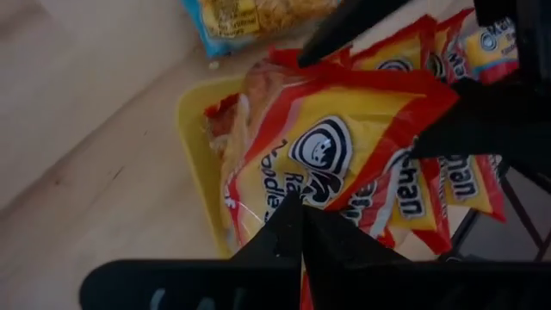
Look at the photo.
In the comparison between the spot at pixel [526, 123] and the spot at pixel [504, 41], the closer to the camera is the spot at pixel [526, 123].
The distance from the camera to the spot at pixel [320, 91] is 10.8cm.
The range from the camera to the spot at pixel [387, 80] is 10.9cm.
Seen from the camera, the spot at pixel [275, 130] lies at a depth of 11.4cm.
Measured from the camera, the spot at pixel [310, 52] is 10.3cm away.
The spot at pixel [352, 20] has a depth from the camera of 9.4cm.
